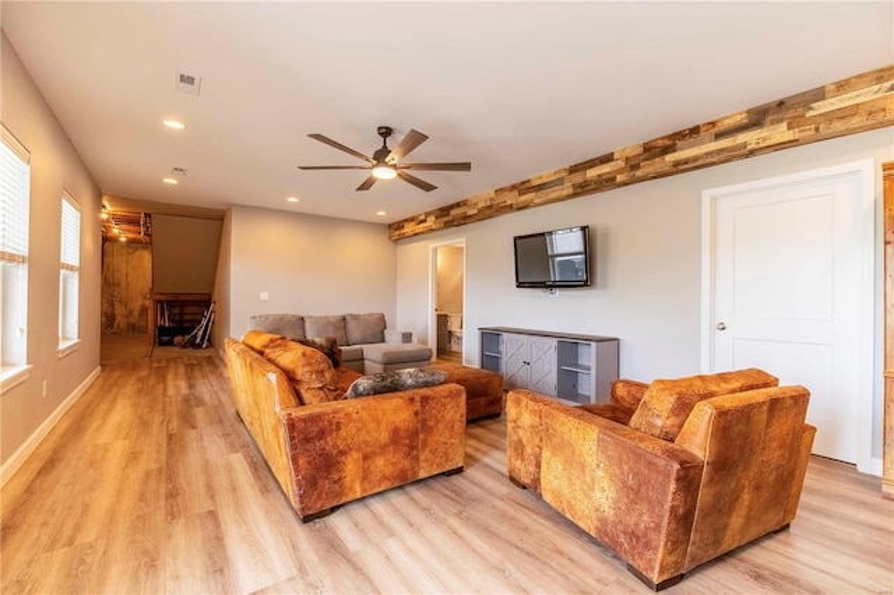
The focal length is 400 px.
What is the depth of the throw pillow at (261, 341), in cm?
320.5
